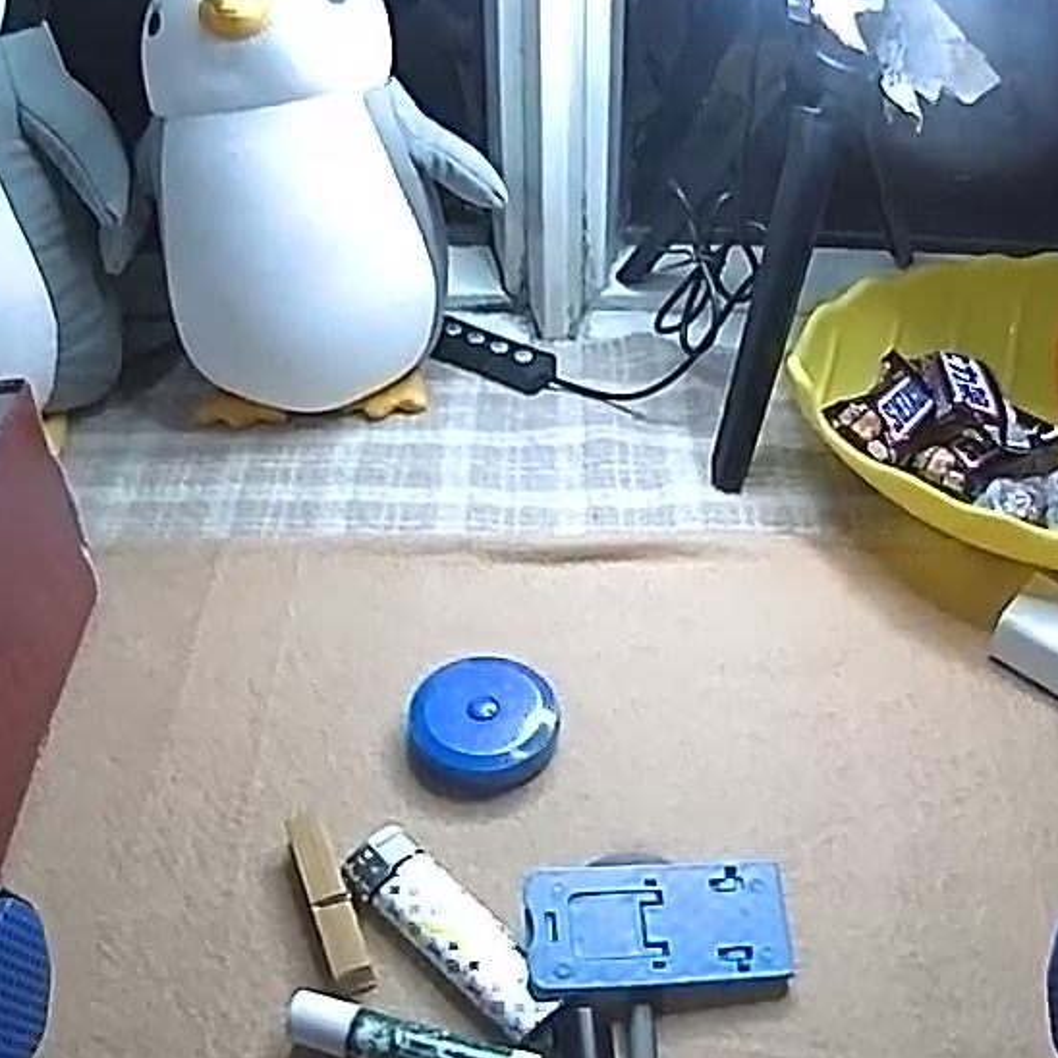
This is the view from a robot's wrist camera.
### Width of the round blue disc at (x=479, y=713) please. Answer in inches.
Approx. 2.0 inches.

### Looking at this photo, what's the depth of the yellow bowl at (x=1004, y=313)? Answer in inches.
Approx. 21.4 inches.

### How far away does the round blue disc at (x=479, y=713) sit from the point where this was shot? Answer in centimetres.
Approx. 38.8 centimetres.

